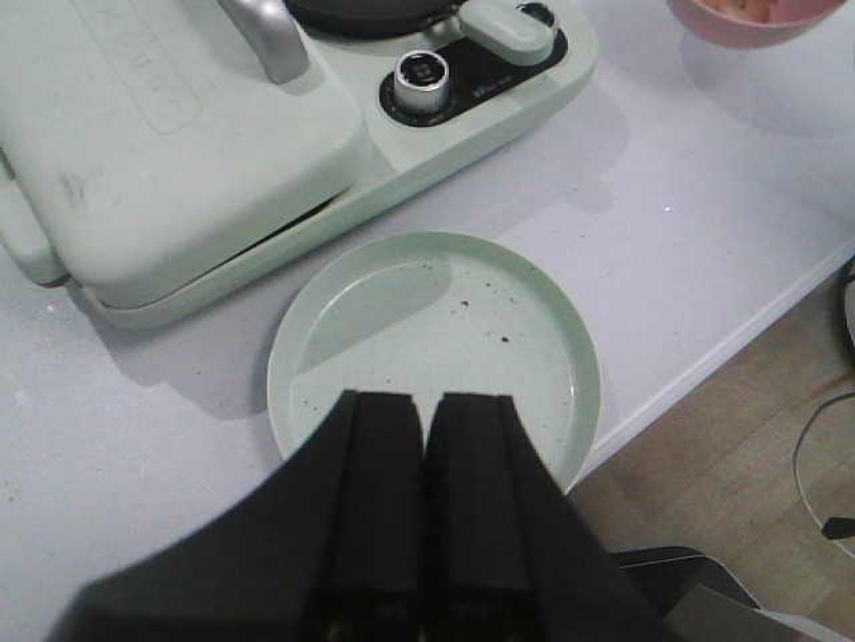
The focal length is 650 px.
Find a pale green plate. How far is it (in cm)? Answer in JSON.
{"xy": [441, 336], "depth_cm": 39.1}
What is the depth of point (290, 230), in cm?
35.5
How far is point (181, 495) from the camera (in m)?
0.35
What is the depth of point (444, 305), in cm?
39.9
